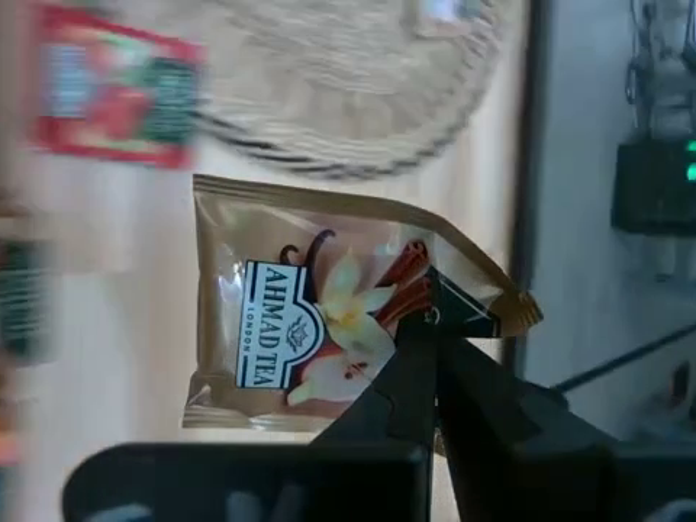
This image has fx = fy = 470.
Operator: Depth-wise, which is further back, the beige sachet at (315, 334) or pixel (632, 421)? Reply in plain English.
Robot: Ranking the beige sachet at (315, 334) and pixel (632, 421) by depth, the farther comes out as pixel (632, 421).
Operator: distance from camera to pixel (483, 197) (cm)? Reply in plain English.
Robot: The depth of pixel (483, 197) is 43.5 centimetres.
Operator: When you look at this picture and think about how far things are from the camera, which would you say is nearer, pixel (222, 115) or pixel (548, 216)? Reply in plain English.
Robot: Comparing how far pixel (222, 115) and pixel (548, 216) are from the camera, the nearer is pixel (222, 115).
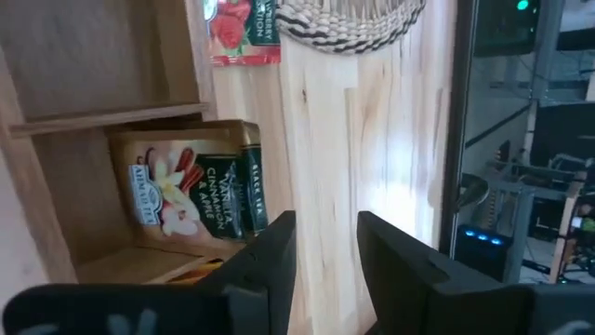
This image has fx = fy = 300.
Operator: Depth-wise, which is further back, the sachet at (190, 192) or pixel (561, 182)? Reply in plain English.
Robot: Ranking the sachet at (190, 192) and pixel (561, 182) by depth, the farther comes out as pixel (561, 182).
Operator: distance from camera to pixel (19, 63) (cm)? Reply in plain English.
Robot: The depth of pixel (19, 63) is 12.6 centimetres.
Operator: When you look at this picture and think about how far things are from the camera, which would you say is nearer, pixel (229, 148) or pixel (403, 54)? Reply in plain English.
Robot: Comparing how far pixel (229, 148) and pixel (403, 54) are from the camera, the nearer is pixel (229, 148).
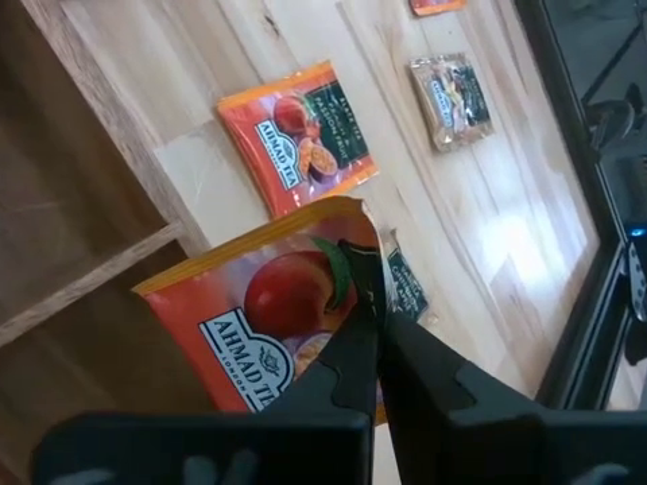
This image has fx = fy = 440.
Operator: Depth-wise, which is further back, the orange tea sachet at (266, 324) or pixel (433, 229)? Reply in plain English.
Robot: Ranking the orange tea sachet at (266, 324) and pixel (433, 229) by depth, the farther comes out as pixel (433, 229).
Operator: distance from camera to pixel (518, 160) (cm)? Reply in plain English.
Robot: The depth of pixel (518, 160) is 37.1 centimetres.
Operator: When you look at this picture and think about how far things are from the camera, which would you say is nearer, pixel (390, 419) or pixel (171, 383)? Reply in plain English.
Robot: Comparing how far pixel (390, 419) and pixel (171, 383) are from the camera, the nearer is pixel (390, 419).
